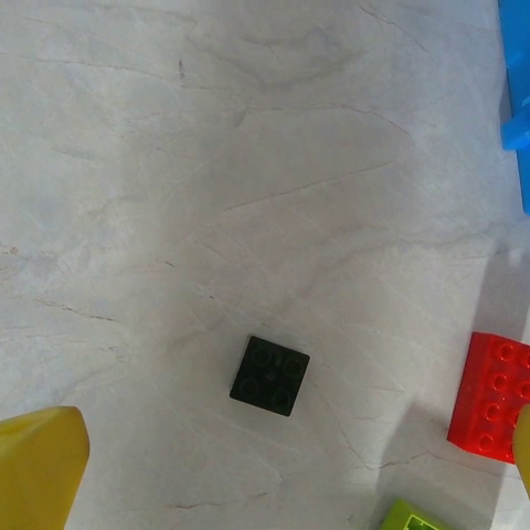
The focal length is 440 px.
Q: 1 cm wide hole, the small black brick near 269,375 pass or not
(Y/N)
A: N
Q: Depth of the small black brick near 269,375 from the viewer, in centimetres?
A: approximately 21.2 cm
